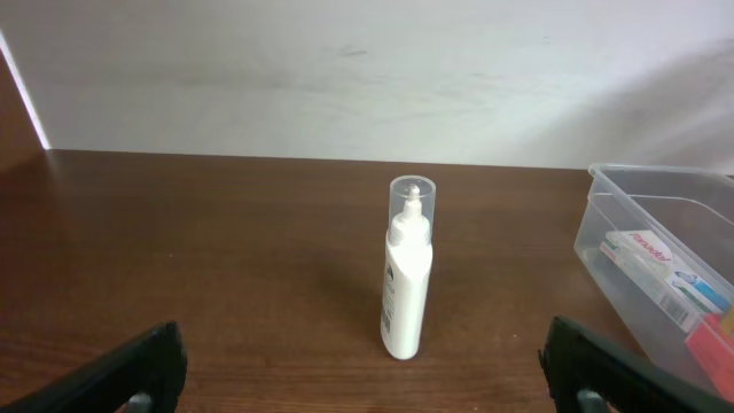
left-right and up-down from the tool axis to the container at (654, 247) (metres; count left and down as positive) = [-0.222, 0.082]
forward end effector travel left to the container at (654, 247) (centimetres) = 17.3
